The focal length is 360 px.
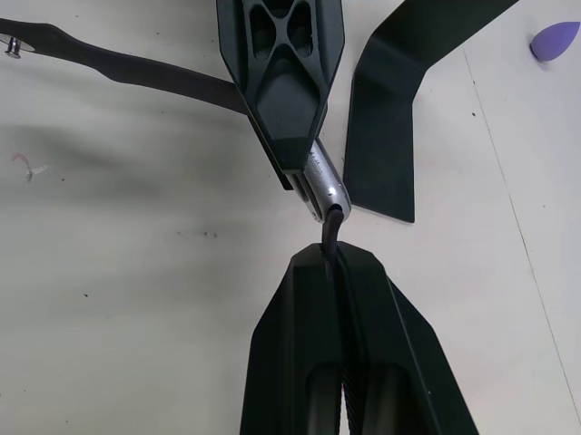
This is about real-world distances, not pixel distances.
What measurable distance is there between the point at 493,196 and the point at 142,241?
0.25m

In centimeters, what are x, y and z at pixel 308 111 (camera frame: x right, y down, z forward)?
(0.4, -2.4, 7.8)

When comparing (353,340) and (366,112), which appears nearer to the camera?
(353,340)

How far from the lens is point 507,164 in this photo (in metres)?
0.30

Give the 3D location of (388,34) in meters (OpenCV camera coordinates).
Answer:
(0.063, -0.118, 0.227)

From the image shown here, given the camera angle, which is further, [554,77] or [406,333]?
[554,77]

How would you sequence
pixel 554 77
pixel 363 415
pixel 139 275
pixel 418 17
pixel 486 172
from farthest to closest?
1. pixel 554 77
2. pixel 486 172
3. pixel 418 17
4. pixel 139 275
5. pixel 363 415

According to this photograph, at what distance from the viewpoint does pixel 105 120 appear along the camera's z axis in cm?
14.9

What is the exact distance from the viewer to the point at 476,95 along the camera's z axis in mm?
304

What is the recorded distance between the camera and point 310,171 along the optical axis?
9.1cm

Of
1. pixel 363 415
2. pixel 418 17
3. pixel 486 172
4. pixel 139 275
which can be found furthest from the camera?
pixel 486 172

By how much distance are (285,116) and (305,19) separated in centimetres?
2.2

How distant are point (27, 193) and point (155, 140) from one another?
0.05 m

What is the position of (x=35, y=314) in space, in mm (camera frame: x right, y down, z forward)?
(-88, 33, 122)

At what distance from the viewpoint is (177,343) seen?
13.9 cm

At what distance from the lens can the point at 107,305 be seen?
13.2cm

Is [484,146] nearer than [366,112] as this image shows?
No

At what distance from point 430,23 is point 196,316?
0.696ft

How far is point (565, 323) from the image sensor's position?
0.27 metres

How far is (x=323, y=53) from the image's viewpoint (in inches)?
3.04

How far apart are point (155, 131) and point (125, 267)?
61 millimetres

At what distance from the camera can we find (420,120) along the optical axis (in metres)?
0.26

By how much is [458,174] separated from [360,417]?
0.23m
